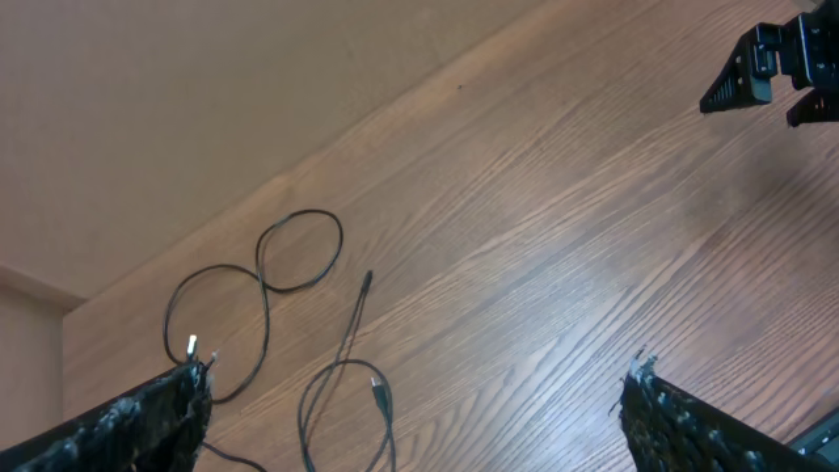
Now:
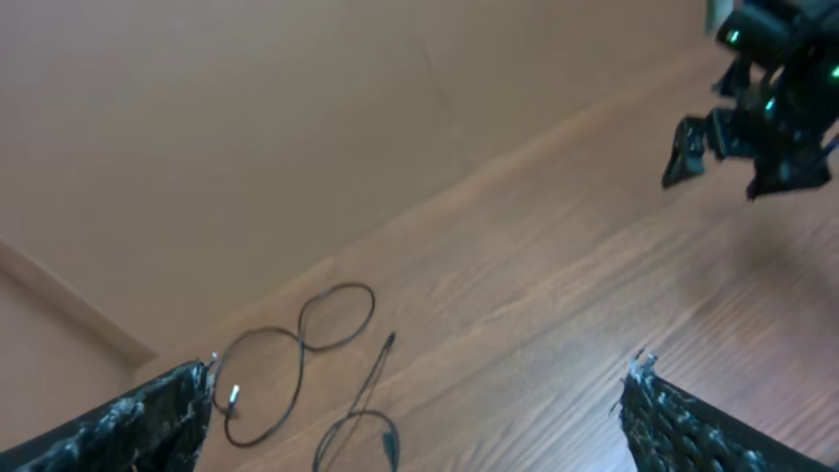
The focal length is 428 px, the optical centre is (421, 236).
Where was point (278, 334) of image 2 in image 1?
[232, 272]
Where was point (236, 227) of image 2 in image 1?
[157, 148]
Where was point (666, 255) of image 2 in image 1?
[672, 177]
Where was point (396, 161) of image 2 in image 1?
[353, 55]
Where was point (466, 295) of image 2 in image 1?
[449, 224]
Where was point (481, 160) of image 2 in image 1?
[453, 51]
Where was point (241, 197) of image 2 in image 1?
[157, 109]
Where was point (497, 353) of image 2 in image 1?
[490, 292]
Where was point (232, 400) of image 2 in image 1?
[190, 351]
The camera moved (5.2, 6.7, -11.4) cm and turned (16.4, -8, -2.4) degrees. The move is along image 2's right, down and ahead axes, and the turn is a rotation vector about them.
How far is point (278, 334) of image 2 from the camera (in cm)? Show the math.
Same point in image 1: (232, 272)
Lens distortion: small
Without the rotation = (232, 272) rotated by (-16.4, 8, 2.4) degrees = (287, 390)
Parallax in y = 390 - 334 = 56 px
Pixels from centre = 390 - 236 = 154 px
Depth = (focal length * move down - pixels from centre * move ahead) / parallax = (428 * 6.7 - 154 * (-11.4)) / 56 = (2867.6 - (-1755.6)) / 56 = 4623.2 / 56 = 82.6 cm
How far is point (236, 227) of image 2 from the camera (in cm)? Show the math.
Same point in image 1: (157, 148)
Lens distortion: small
Without the rotation = (157, 148) rotated by (-16.4, 8, 2.4) degrees = (239, 265)
Parallax in y = 265 - 227 = 38 px
Pixels from centre = 265 - 236 = 29 px
Depth = (focal length * move down - pixels from centre * move ahead) / parallax = (428 * 6.7 - 29 * (-11.4)) / 38 = (2867.6 - (-330.6)) / 38 = 3198.2 / 38 = 84.2 cm
